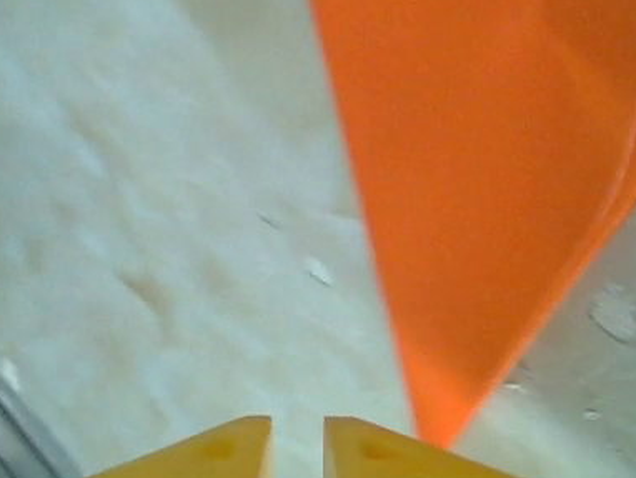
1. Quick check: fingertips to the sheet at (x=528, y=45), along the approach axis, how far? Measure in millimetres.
25 millimetres or so.
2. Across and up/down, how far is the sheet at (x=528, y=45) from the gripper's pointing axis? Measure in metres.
Go 0.033 metres right and 0.052 metres up.
